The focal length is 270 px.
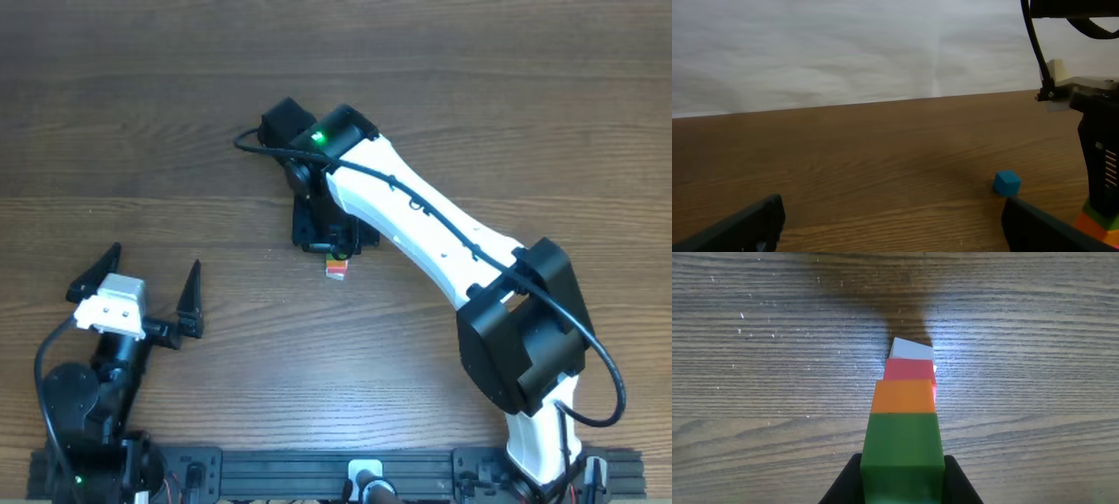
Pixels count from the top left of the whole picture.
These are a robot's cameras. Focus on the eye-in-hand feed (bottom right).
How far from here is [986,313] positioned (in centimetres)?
15.8

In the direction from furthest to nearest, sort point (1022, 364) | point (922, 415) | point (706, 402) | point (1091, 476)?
point (1091, 476) → point (706, 402) → point (1022, 364) → point (922, 415)

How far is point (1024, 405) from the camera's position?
7.49 inches

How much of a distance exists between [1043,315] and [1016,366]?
3.5 cm

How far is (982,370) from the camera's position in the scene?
0.582 feet

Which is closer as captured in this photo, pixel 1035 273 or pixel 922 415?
pixel 922 415

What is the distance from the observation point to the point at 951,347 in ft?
0.557

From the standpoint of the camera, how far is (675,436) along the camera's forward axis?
0.217 metres

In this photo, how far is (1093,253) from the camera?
140 millimetres

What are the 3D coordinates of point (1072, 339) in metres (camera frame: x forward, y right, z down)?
(0.164, 0.112, -0.024)

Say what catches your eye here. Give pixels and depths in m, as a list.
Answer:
- green cube (902, 452): 0.083 m
- orange cube (904, 397): 0.108 m
- white cube (912, 348): 0.167 m
- red cube (910, 368): 0.134 m

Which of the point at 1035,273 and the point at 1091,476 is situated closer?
the point at 1035,273

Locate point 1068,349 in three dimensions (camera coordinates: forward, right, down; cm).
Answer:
(16.7, 11.1, -1.8)

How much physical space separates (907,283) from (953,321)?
35 mm

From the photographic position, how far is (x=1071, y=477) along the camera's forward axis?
0.744 ft

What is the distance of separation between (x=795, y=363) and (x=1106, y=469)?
0.269 m

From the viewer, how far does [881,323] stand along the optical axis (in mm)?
164

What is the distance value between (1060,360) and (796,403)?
0.185 m
